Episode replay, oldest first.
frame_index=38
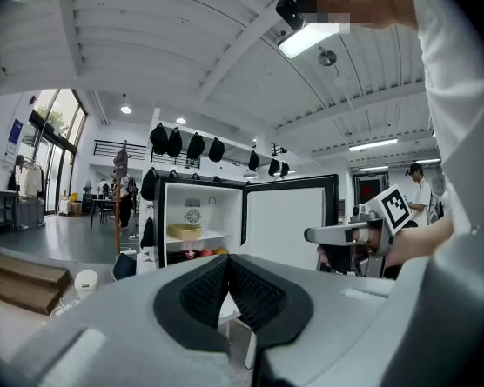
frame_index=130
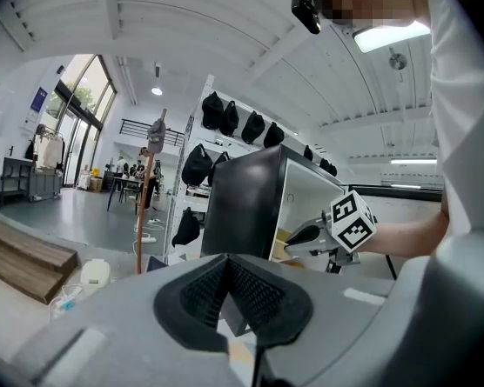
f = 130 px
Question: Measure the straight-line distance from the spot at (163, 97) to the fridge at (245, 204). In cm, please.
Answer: about 657 cm

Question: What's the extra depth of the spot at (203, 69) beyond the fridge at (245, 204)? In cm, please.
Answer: about 97 cm

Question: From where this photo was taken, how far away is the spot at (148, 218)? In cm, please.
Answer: about 237 cm

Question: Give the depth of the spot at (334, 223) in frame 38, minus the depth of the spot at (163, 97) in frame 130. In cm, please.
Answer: -385 cm

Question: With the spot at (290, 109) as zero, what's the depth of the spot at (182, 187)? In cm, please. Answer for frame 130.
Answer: about -135 cm

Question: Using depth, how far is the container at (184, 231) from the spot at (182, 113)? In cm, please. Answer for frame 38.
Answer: about 554 cm

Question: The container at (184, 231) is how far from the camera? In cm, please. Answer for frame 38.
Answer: about 51 cm

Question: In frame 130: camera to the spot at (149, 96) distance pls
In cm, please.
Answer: about 405 cm

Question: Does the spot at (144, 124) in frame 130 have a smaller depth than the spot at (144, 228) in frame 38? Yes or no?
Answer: no

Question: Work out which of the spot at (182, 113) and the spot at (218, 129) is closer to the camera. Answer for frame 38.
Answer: the spot at (182, 113)

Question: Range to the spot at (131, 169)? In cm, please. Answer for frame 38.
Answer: about 452 cm

